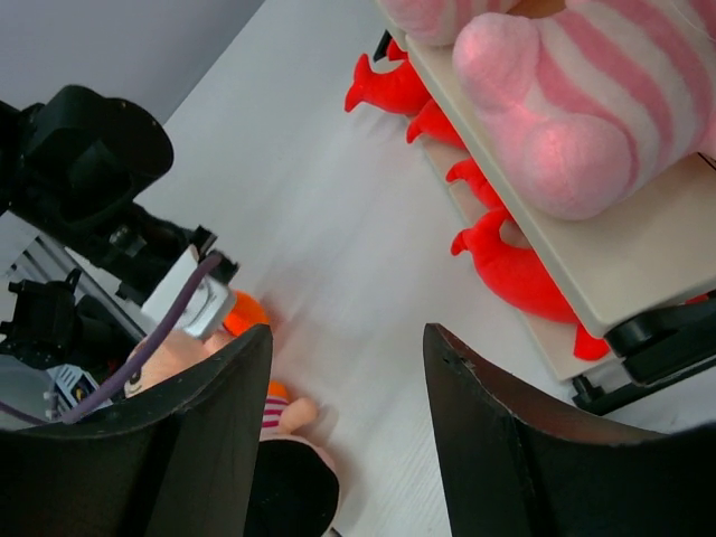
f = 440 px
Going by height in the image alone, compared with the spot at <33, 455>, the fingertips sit higher.
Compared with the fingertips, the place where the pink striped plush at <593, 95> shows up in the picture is higher.
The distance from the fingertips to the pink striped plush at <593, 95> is 12.2 centimeters.
